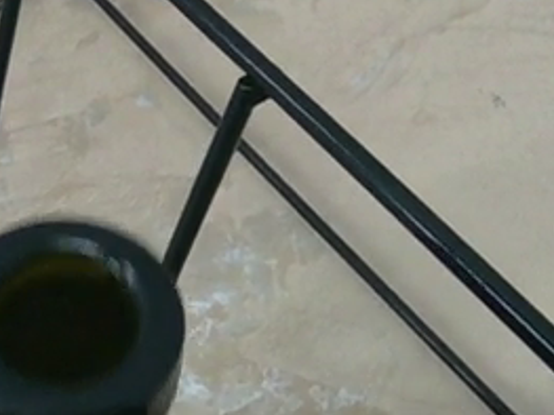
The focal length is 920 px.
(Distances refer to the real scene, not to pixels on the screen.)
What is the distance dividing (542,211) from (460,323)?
0.167 feet

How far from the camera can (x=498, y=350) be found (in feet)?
1.16

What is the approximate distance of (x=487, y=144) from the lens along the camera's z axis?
38.1 centimetres

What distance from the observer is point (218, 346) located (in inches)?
15.06

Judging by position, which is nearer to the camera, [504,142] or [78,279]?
[78,279]

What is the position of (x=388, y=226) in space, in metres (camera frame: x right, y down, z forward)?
(0.041, 0.008, 0.380)

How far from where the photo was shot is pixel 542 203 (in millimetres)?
369

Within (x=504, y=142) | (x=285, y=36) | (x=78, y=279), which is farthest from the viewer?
(x=285, y=36)

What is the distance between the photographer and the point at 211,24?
0.18m

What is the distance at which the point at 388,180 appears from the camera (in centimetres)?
16.4

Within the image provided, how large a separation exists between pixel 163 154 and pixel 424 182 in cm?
11.4

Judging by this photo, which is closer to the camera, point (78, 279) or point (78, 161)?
point (78, 279)

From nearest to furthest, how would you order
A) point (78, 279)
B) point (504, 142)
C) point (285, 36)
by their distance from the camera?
point (78, 279)
point (504, 142)
point (285, 36)

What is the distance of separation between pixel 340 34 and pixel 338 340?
0.435 feet

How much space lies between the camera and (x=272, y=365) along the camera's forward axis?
14.72 inches

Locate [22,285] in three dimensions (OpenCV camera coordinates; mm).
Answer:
(-30, 9, 106)

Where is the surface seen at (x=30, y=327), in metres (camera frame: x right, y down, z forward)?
(-0.030, 0.015, 0.108)

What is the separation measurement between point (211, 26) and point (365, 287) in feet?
0.68

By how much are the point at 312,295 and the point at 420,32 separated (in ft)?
0.39

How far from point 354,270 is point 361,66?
3.49 inches

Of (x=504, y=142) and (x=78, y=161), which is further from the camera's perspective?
(x=78, y=161)

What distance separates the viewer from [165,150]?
16.46 inches

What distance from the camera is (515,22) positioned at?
394mm
